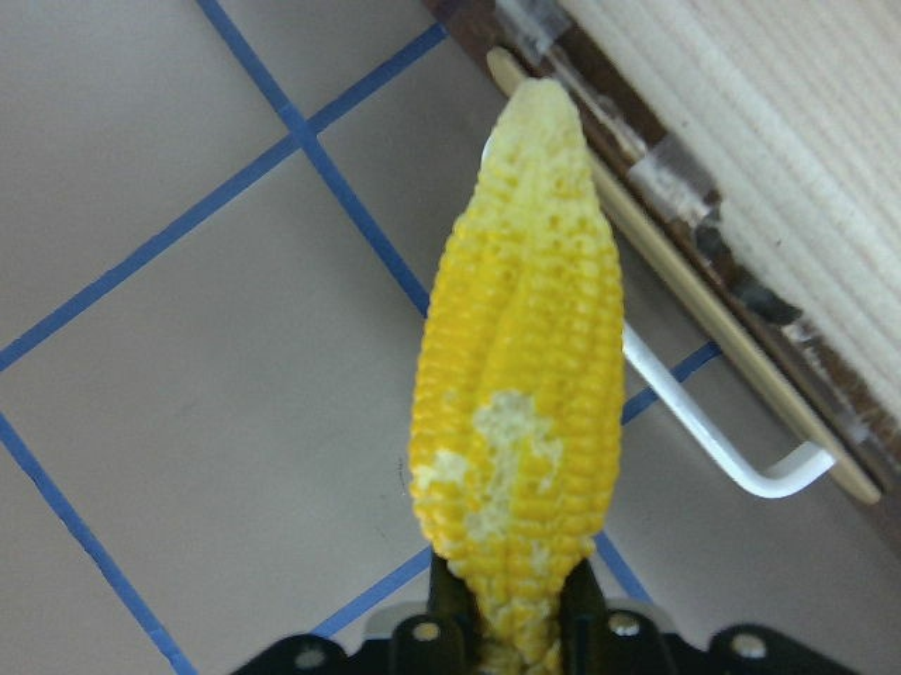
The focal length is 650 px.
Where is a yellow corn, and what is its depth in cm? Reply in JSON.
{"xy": [517, 401], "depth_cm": 13.4}
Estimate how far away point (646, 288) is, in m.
0.390
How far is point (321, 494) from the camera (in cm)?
39.2
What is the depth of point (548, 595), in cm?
13.4
